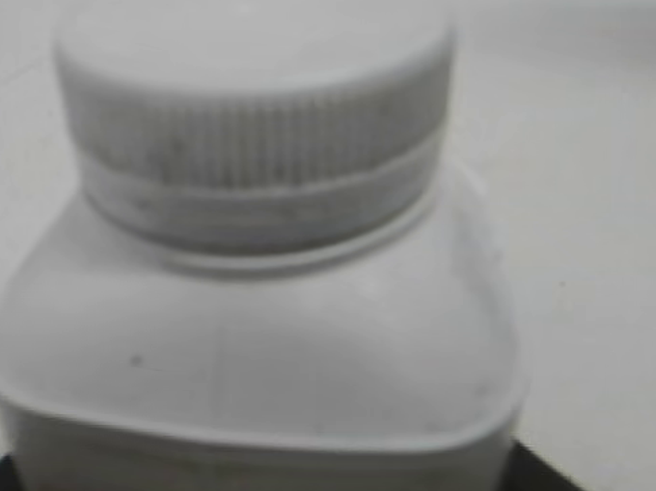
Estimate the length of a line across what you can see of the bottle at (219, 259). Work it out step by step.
Real size ≈ 15.6 cm
Opposite edges: (27, 259), (497, 259)
Size in the image = 497 - 27 = 470 px
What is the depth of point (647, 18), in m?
0.363
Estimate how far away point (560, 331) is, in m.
0.189
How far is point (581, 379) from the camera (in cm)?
17.5
